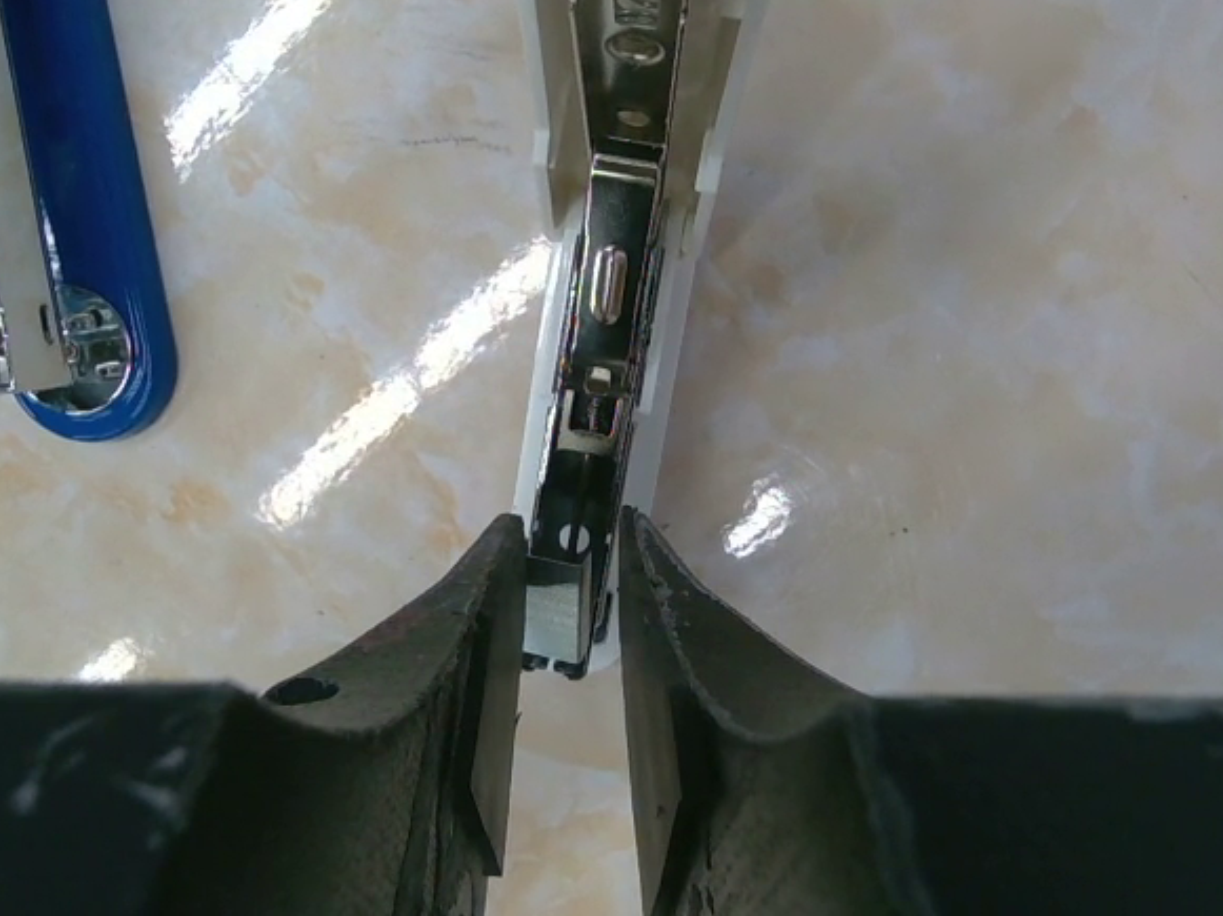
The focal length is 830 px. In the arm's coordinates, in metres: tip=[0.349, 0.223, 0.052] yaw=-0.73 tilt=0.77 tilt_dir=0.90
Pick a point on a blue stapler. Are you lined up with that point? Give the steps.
Blue stapler: at (38, 264)
Going straight down, the gripper lands at: (574, 523)
Offset right in the picture ~ -0.109 m
Offset up in the picture ~ 0.048 m
Picture right, in the arm's axes = (cos(yaw), sin(yaw)) = (cos(-0.73), sin(-0.73)) = (0.745, -0.667)
Picture up, in the arm's axes = (-sin(yaw), cos(yaw)) = (0.667, 0.745)
Move = offset right * picture right + offset up * picture up = -0.109 * (0.745, -0.667) + 0.048 * (0.667, 0.745) = (-0.049, 0.108) m
New position = tip + move = (0.349, 0.223) + (-0.049, 0.108) = (0.300, 0.331) m
Distance to move = sqrt((-0.049)**2 + 0.108**2) = 0.119 m
Lined up (within 0.02 m)? 0.119 >= 0.02, so no
